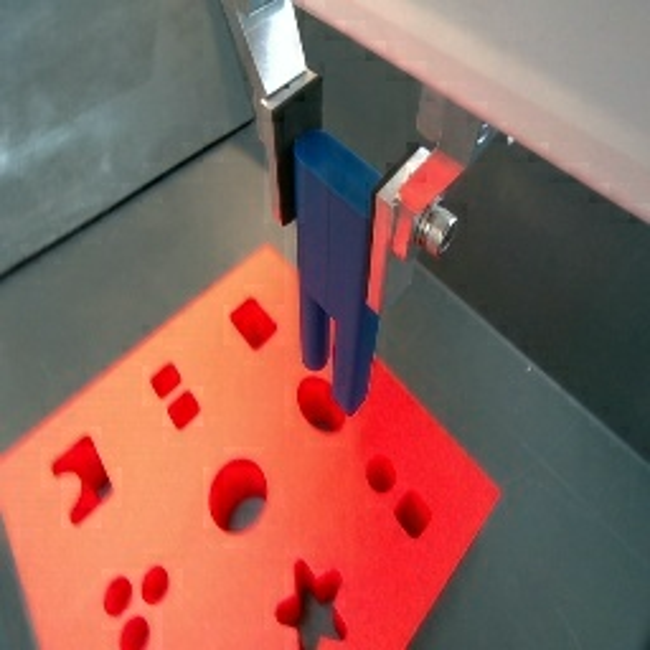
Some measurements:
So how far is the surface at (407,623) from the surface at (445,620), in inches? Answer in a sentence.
Measured in 3D, the distance from the surface at (407,623) to the surface at (445,620) is 2.3 inches.
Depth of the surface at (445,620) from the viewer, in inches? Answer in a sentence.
The surface at (445,620) appears at a camera distance of 9.8 inches.
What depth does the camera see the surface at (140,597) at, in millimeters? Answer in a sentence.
The distance between the lens and the surface at (140,597) is 215 millimeters.
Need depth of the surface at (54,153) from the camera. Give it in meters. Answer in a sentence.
In camera coordinates, the surface at (54,153) has a depth of 0.428 meters.
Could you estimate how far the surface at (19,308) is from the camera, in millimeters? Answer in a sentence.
The distance from the camera to the surface at (19,308) is 387 millimeters.
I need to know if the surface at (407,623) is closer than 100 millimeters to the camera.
Nope
